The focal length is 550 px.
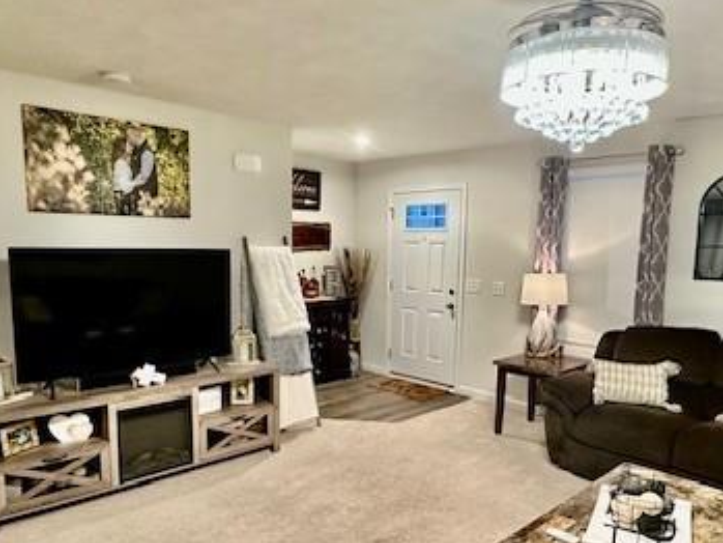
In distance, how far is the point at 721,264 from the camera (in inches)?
153

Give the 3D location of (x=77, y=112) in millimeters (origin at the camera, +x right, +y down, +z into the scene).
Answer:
(-1729, -950, 3525)

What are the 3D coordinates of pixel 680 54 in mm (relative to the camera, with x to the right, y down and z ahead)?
(1581, -1055, 2777)

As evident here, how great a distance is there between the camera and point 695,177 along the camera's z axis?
4006 mm

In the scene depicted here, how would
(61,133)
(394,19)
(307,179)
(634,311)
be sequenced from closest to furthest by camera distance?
(394,19)
(61,133)
(634,311)
(307,179)

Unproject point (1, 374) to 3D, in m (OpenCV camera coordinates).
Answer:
(-1.89, 0.55, 2.92)

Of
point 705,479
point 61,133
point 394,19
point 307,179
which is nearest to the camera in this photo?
point 394,19

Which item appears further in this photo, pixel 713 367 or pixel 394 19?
pixel 713 367

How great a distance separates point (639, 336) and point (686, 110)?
1585 mm

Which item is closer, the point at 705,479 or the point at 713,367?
the point at 705,479

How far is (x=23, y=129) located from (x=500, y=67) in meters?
2.72

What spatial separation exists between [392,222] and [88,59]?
3.67 meters

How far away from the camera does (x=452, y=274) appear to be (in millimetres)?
5638

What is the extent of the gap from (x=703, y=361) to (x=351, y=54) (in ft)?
9.57

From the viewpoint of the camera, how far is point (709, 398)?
3404mm

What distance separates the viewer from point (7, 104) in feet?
10.7

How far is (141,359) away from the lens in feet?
11.3

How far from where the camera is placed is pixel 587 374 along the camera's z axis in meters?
3.74

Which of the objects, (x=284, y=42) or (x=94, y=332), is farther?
(x=94, y=332)

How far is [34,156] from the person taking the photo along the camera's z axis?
11.0 ft

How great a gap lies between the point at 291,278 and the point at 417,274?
1.94 meters

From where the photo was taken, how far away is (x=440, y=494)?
317 centimetres

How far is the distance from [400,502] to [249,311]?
1940mm
